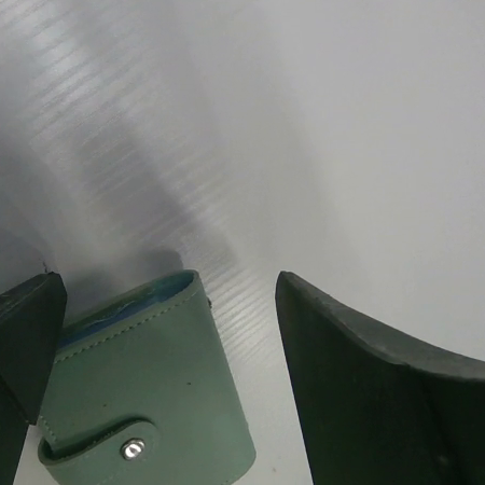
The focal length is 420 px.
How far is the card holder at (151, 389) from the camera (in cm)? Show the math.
Physical span ≈ 7.6 cm
Opposite edges: (39, 429), (228, 370)
Apparent span = √((228 − 39)² + (429 − 370)²) = 198 px
Depth = focal length × physical span ÷ apparent span = 420 × 7.6 ÷ 198 = 16.1 cm
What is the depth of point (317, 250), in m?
0.196
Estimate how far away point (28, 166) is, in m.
0.137
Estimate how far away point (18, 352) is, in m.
0.108
